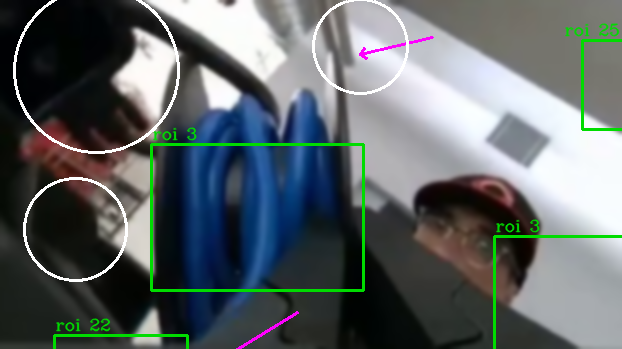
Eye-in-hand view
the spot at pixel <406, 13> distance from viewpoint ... 13 ft.
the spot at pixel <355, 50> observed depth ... 13 ft.
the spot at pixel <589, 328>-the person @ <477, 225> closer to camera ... The person @ <477, 225>.
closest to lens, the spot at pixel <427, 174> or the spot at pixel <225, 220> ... The spot at pixel <225, 220>.
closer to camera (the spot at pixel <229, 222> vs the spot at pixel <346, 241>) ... The spot at pixel <346, 241>.
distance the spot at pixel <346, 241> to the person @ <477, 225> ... 2 ft.
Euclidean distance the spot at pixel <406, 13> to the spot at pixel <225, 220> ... 13 ft.
